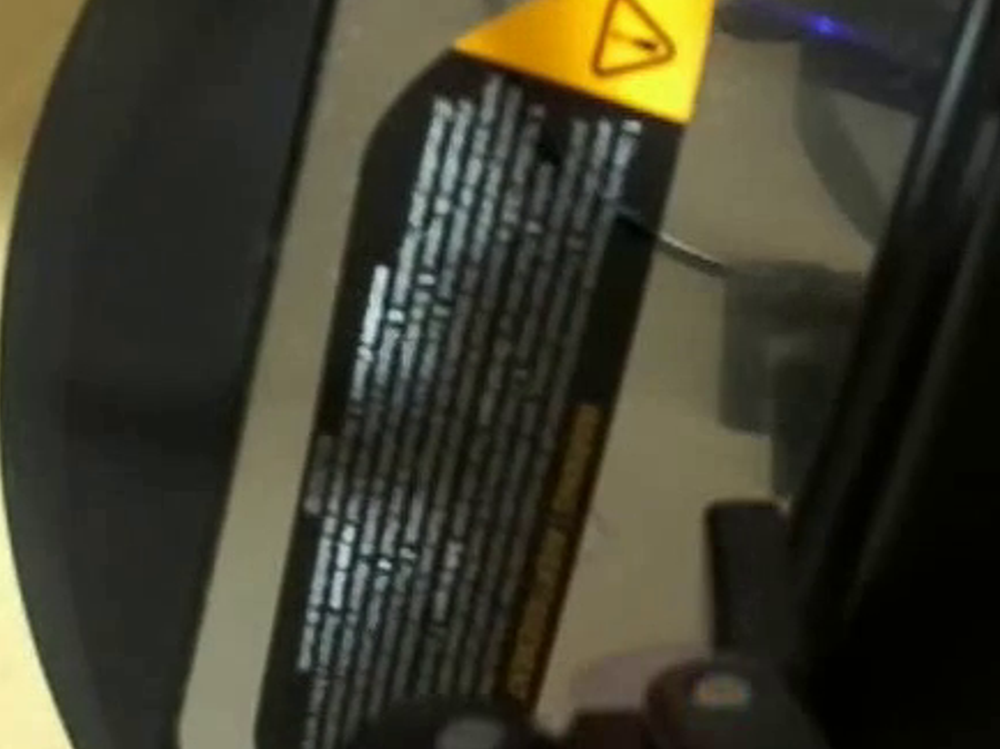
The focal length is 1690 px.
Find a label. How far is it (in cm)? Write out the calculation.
Pixel: (519, 162)
Edge pixels: (330, 339), (611, 412)
Apparent span = √((611 − 330)² + (412 − 339)²) = 290 px
True span ≈ 3.5 cm
Depth = focal length × true span ÷ apparent span = 1690 × 3.5 ÷ 290 = 20.4 cm
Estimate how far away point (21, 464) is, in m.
0.23
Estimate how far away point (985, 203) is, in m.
0.14
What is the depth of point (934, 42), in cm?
17.9
